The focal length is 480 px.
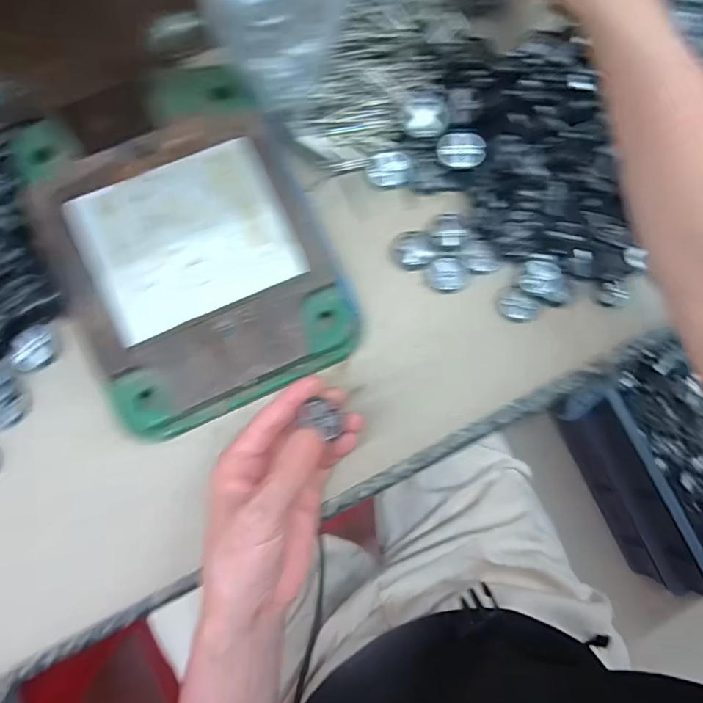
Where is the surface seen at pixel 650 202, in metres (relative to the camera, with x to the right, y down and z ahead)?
(0.175, -0.087, 0.279)

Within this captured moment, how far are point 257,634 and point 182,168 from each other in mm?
267

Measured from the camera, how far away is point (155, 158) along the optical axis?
0.299 m

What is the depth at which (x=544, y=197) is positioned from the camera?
335mm

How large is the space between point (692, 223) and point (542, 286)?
96 millimetres

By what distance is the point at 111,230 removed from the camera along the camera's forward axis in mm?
274

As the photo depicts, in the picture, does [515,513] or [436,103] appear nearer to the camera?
[436,103]

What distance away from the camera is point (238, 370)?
11.07 inches

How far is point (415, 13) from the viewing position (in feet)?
1.155

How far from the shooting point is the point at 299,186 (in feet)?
1.099

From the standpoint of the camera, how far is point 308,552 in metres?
0.283

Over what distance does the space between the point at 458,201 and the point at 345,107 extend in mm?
104

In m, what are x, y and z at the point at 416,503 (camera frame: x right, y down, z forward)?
(0.070, 0.163, 0.514)

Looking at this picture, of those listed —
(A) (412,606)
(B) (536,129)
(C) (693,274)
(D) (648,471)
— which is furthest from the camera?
(D) (648,471)

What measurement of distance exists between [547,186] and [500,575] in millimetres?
349

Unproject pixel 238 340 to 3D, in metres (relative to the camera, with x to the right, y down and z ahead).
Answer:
(-0.067, -0.006, 0.283)

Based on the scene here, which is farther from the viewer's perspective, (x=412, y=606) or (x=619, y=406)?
(x=619, y=406)

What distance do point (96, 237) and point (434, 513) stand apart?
1.293 feet

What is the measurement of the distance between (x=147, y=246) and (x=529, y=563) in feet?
1.396

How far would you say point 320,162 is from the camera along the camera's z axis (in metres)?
0.340

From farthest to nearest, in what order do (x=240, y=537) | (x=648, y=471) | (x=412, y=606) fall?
(x=648, y=471), (x=412, y=606), (x=240, y=537)

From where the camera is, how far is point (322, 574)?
0.471m

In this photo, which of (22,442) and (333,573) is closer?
(22,442)
